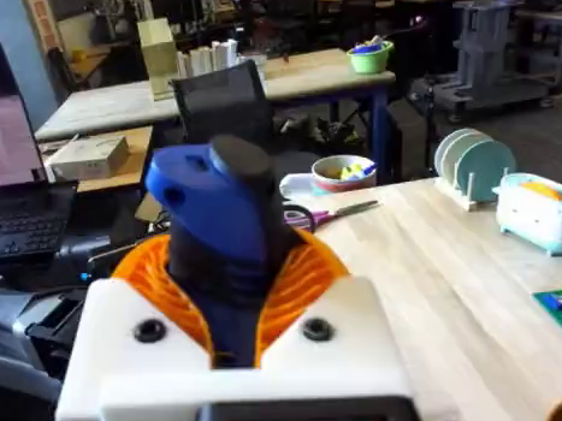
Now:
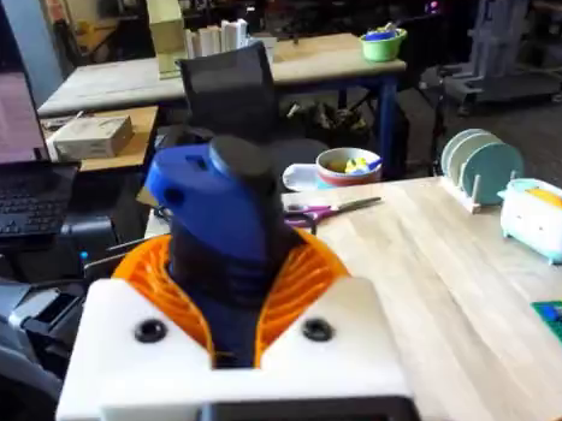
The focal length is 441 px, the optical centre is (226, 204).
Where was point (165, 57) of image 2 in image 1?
[158, 79]
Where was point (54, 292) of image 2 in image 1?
[58, 299]
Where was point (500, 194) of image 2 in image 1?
[494, 190]
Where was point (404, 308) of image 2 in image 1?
[407, 305]
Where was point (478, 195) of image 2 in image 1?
[473, 193]
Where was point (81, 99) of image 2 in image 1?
[76, 122]
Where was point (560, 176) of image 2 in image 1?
[554, 176]
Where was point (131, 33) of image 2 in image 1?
[123, 60]
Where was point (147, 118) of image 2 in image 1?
[142, 138]
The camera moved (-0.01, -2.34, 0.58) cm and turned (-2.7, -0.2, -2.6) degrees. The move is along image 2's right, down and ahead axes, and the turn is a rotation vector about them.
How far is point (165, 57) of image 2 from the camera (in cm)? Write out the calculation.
Match in image 1: (158, 79)
Lens distortion: small
Without the rotation = (158, 79) rotated by (2.7, 0.2, 2.6) degrees = (165, 53)
Parallax in y = 53 − 57 = -4 px, too small to triangulate
Estimated depth ≈ 282.0 cm
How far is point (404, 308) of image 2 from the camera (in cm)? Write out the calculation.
Match in image 1: (407, 305)
Lens distortion: small
Without the rotation = (407, 305) rotated by (2.7, 0.2, 2.6) degrees = (403, 292)
Parallax in y = 292 − 308 = -16 px
Pixels from centre = 292 − 204 = 88 px
Depth = (focal length × move down − pixels from centre × move ahead) ÷ parallax = (441 × (-2.34) − 88 × 0.58) ÷ (-16) = (-1031.94 − 51.04) ÷ (-16) = -1082.98 ÷ (-16) = 67.7 cm
